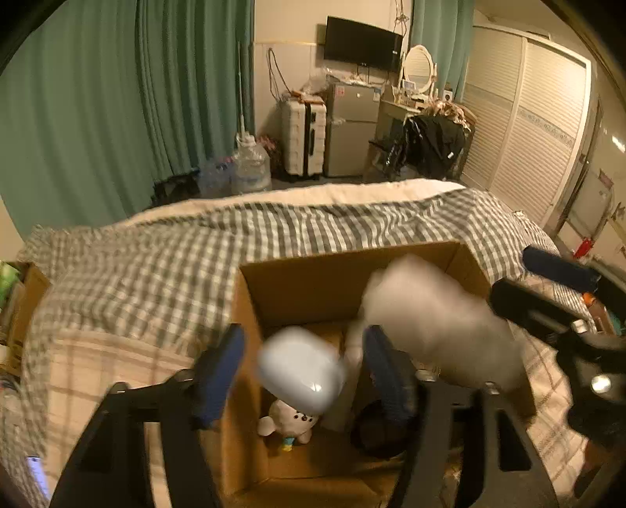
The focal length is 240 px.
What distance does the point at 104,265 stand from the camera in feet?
0.771

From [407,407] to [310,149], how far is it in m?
1.823

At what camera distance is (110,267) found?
0.235 m

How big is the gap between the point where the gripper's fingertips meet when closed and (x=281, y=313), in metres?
0.120

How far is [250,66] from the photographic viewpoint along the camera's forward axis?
4.509ft

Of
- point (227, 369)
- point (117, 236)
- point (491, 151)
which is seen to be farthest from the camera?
point (491, 151)

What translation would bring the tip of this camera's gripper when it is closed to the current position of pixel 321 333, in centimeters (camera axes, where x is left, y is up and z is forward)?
(-2.0, -3.9, 13.2)

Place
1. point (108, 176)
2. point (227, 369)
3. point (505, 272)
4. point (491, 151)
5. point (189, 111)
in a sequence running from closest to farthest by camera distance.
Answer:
point (227, 369), point (505, 272), point (108, 176), point (189, 111), point (491, 151)

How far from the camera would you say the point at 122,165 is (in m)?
1.097

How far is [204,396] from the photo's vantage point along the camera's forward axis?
0.067 m

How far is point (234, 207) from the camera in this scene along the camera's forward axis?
41.7 centimetres

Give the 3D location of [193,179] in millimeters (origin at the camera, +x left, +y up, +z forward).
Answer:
(926, 737, 1771)

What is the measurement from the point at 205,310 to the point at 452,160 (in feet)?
4.600

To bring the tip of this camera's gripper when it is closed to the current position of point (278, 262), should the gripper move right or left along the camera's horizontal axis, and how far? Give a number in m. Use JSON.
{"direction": "left", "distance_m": 0.021}

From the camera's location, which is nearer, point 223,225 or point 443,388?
point 443,388

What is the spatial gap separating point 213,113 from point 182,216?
1.782 meters

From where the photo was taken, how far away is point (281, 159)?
1787 mm

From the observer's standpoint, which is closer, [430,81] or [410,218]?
[410,218]

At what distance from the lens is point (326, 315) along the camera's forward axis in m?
0.260

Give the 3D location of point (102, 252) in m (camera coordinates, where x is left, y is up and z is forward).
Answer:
(0.292, 0.022, 0.259)

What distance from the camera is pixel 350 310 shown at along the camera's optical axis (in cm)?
25.8

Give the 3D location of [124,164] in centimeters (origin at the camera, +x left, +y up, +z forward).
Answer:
(115.2, 66.2, 112.5)

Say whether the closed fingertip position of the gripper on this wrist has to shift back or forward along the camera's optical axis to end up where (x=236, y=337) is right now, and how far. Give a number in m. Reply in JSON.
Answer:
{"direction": "back", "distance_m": 0.027}

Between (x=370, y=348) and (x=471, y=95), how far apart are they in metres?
3.038

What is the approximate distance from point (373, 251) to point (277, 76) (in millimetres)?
2019

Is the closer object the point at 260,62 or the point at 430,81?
the point at 260,62

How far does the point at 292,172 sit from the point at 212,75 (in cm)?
110.1
